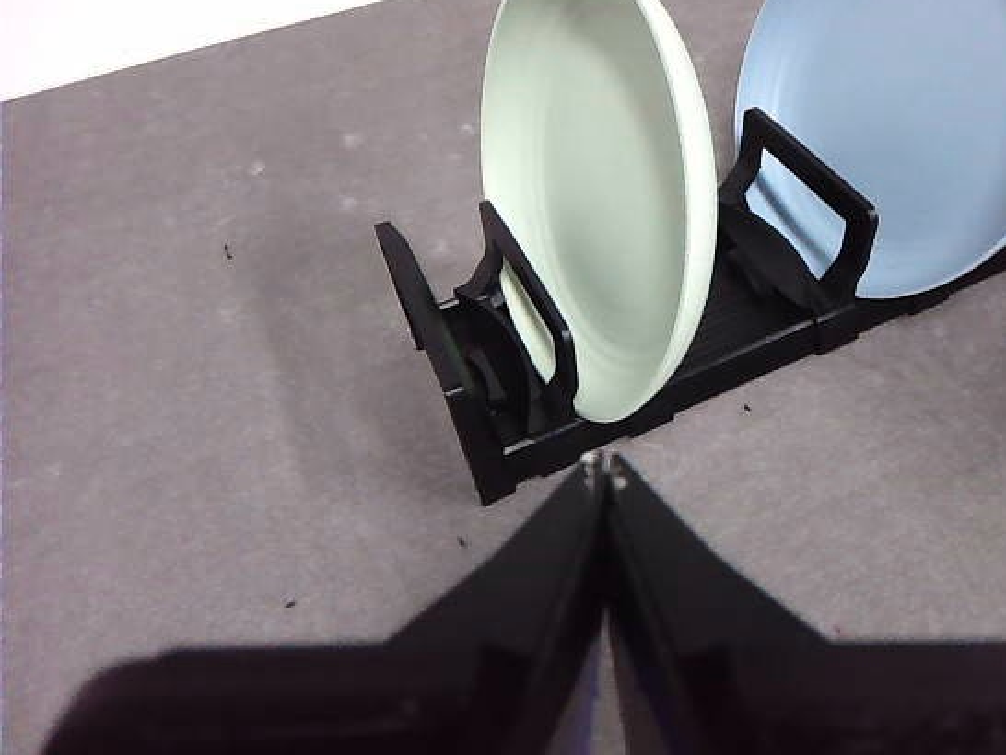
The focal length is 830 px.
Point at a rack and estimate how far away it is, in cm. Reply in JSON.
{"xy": [771, 313], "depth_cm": 43.2}
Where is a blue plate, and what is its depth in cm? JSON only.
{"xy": [924, 46], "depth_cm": 42.4}
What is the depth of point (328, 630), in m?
0.348
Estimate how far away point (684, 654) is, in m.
0.071
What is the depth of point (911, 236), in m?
0.425
